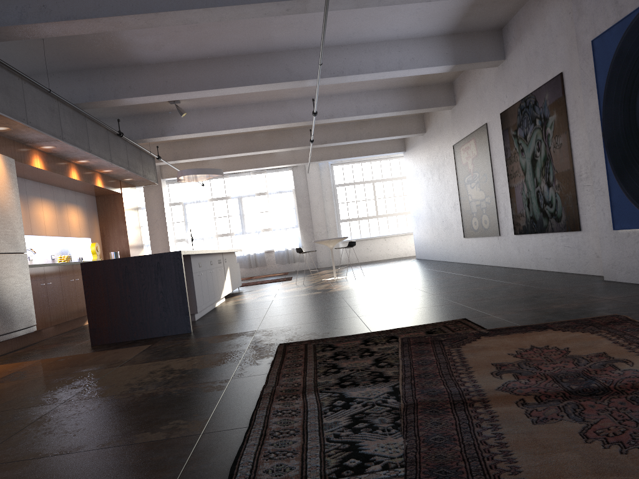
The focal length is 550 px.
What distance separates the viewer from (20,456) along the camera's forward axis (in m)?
2.63

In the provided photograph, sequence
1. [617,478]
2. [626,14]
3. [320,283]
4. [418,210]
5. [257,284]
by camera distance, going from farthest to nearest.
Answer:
[418,210], [257,284], [320,283], [626,14], [617,478]

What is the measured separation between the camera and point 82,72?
337 inches

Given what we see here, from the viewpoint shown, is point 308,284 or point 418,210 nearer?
point 308,284

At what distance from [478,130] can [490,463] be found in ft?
31.6

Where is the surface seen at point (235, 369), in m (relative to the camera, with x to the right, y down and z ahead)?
(-0.78, 0.86, 4.02)

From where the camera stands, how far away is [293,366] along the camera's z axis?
3777 millimetres

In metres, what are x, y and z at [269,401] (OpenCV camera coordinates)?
(-0.39, 0.80, 2.93)

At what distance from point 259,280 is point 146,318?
10.3 m

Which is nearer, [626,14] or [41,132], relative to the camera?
[626,14]

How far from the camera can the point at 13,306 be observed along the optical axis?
6.71 metres

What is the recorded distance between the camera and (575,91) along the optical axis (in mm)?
7032

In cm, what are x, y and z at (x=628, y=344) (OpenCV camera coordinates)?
(166, 54, 320)

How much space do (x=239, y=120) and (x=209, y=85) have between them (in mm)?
2920

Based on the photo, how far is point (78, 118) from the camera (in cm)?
843

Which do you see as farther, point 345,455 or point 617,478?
point 345,455

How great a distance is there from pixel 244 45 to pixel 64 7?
3034 mm

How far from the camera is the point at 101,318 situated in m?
6.34

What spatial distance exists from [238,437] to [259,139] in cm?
1270

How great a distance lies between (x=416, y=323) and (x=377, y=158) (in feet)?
52.6

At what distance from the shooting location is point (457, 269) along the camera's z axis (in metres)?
11.2

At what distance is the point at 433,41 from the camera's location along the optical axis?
897 cm

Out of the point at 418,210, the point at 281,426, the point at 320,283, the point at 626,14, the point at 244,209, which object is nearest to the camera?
the point at 281,426
